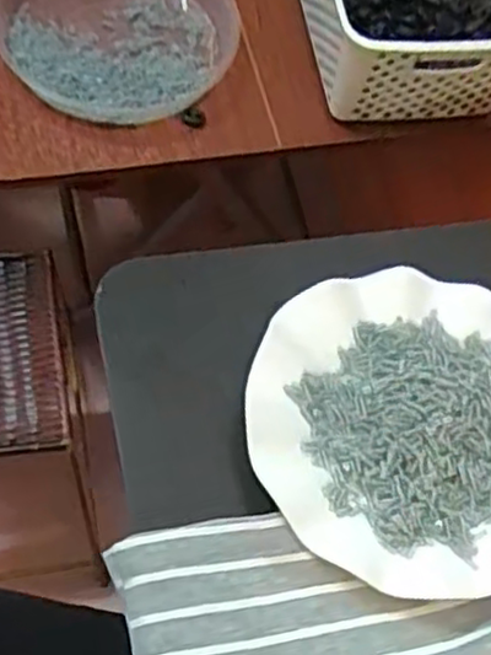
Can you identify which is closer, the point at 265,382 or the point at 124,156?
the point at 265,382

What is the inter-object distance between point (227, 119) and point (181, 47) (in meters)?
0.098

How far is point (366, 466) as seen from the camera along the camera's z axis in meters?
0.432

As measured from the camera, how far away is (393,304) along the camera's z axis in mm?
478

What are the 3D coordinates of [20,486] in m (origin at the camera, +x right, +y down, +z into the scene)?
(-0.318, 0.224, 1.127)

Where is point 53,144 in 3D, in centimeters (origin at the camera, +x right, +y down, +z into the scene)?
(-18.5, -17.3, 80.4)

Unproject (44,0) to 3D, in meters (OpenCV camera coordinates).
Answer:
(-0.205, -0.327, 0.865)

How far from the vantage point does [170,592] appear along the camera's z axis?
15.61 inches

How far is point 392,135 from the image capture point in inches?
34.73

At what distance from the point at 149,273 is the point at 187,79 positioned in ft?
1.362

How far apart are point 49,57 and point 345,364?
52.5 centimetres

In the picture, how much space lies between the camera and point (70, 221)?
1.203 meters

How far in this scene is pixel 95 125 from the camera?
0.805m

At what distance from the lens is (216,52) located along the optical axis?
866 millimetres

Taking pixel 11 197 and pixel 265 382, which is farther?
pixel 11 197

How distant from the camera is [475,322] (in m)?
0.478

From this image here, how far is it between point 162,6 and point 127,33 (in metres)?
0.054

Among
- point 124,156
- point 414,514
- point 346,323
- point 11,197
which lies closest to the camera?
point 414,514

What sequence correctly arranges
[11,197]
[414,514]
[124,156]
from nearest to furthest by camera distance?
[414,514] → [124,156] → [11,197]

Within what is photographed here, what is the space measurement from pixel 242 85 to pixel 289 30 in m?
0.118

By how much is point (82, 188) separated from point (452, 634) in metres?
0.907

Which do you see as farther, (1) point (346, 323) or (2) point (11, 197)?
(2) point (11, 197)

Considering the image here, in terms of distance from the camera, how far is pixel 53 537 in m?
1.142
